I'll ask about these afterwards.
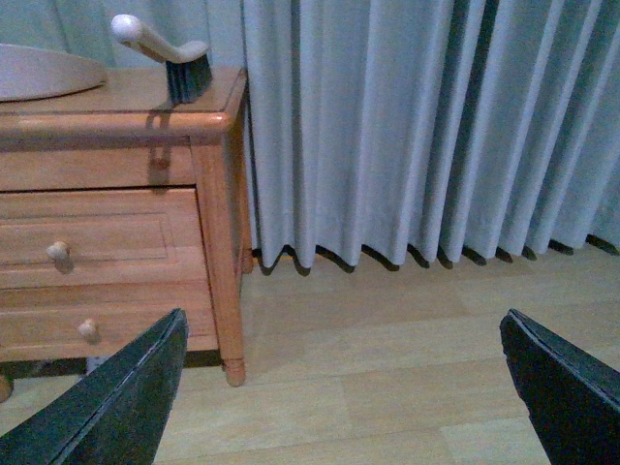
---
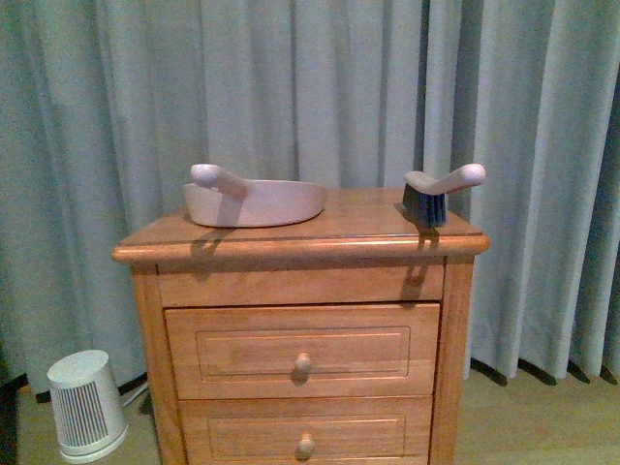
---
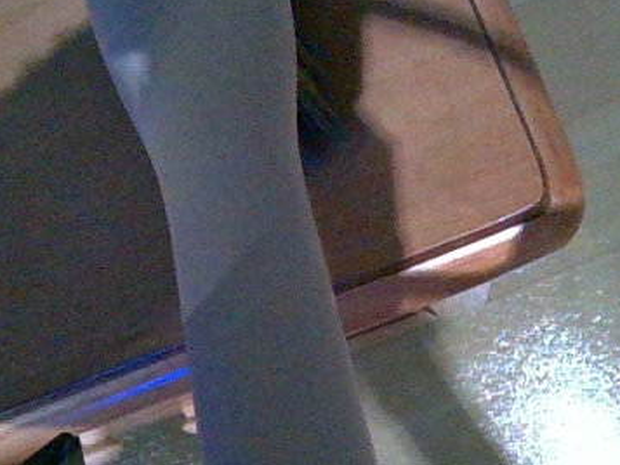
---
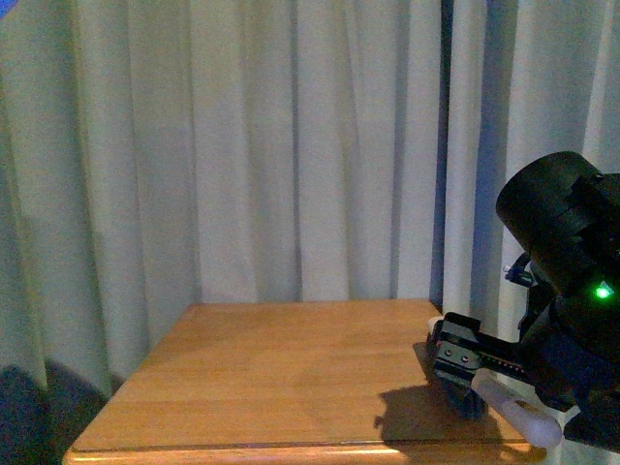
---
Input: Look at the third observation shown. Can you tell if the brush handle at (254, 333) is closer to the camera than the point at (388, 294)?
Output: Yes
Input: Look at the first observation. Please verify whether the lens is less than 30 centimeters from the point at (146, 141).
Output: No
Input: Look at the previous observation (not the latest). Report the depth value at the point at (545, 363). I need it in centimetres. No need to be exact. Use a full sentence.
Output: The distance between the camera and the point at (545, 363) comes out to 60 centimeters.
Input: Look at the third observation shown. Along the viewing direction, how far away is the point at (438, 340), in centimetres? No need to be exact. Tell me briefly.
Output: The depth of the point at (438, 340) is 63 centimeters.
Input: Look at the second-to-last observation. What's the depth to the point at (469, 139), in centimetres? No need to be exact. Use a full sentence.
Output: The camera sees the point at (469, 139) at a depth of 16 centimeters.
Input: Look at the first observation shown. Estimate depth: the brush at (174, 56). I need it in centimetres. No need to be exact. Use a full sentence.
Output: The z-distance from the camera to the brush at (174, 56) is 46 centimeters.
